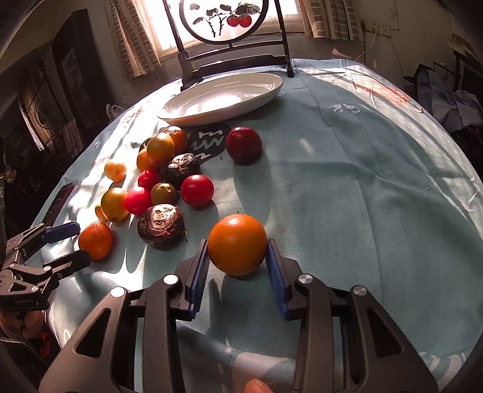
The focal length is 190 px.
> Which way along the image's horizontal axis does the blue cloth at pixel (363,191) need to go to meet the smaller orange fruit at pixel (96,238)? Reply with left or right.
left
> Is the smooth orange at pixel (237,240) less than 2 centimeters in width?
no
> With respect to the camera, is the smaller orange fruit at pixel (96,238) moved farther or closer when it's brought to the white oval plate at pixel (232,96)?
farther
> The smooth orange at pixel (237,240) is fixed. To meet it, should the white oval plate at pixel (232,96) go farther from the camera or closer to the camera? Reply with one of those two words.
closer
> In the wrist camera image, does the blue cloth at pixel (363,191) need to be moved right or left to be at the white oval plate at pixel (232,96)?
left
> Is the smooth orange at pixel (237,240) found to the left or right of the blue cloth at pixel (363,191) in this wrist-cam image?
left
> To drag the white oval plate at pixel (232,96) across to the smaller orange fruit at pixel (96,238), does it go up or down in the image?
down
